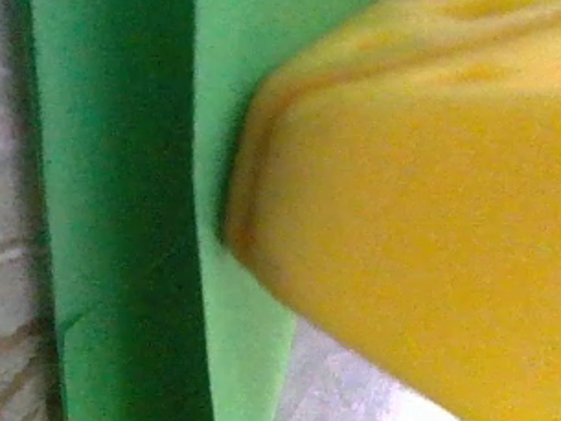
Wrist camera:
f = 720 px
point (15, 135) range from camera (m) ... 0.055
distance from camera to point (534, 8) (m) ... 0.068
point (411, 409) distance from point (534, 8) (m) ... 0.176
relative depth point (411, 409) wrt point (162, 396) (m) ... 0.151
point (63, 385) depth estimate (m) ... 0.064
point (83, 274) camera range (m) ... 0.062
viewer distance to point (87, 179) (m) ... 0.060
